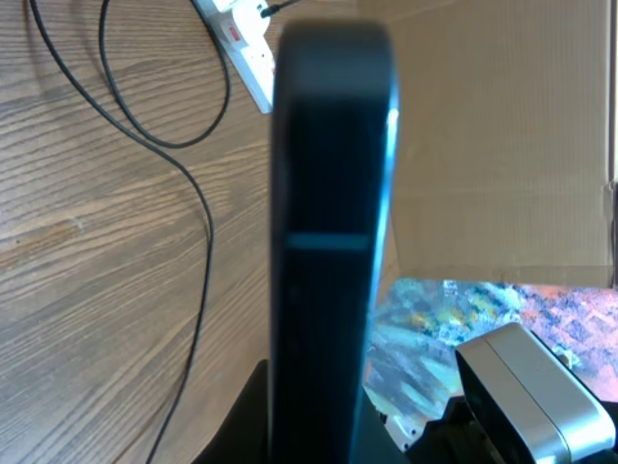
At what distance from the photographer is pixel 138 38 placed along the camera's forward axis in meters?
0.431

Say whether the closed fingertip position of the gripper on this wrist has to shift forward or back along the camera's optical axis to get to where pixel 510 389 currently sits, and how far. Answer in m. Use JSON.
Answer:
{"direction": "forward", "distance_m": 0.031}

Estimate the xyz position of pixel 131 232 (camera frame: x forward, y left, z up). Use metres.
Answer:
(0.420, 0.182, -0.001)

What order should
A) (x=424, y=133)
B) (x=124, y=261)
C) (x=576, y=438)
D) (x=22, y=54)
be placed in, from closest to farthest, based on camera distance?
(x=576, y=438) → (x=22, y=54) → (x=124, y=261) → (x=424, y=133)

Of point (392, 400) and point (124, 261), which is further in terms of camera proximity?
point (392, 400)

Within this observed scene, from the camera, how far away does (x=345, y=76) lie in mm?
44

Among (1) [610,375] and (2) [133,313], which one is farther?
(1) [610,375]

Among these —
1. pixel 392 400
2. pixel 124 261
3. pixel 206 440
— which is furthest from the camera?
pixel 392 400

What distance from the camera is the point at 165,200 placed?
457 mm

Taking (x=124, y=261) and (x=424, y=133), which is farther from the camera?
(x=424, y=133)

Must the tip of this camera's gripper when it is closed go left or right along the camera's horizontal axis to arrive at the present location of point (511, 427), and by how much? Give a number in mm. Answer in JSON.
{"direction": "right", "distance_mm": 63}

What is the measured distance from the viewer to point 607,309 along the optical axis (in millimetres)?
914

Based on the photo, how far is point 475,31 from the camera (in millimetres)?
824

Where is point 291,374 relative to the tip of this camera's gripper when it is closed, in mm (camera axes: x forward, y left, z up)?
(-38, -4, 15)

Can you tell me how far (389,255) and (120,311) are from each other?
2.391 feet

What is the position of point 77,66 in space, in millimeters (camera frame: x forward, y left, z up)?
(374, 215, 153)

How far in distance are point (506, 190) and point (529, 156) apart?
0.080m

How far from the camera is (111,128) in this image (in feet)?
1.321

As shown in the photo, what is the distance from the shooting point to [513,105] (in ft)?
2.750

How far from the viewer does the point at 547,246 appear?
2.965 ft

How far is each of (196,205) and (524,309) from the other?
836 millimetres

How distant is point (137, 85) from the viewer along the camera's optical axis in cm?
42.8

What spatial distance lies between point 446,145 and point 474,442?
829 mm

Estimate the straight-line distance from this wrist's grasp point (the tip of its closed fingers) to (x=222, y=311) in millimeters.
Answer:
453

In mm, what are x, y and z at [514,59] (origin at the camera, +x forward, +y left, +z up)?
(812, -389, 327)

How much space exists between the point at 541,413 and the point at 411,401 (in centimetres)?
123.4

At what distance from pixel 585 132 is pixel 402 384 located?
0.804 m
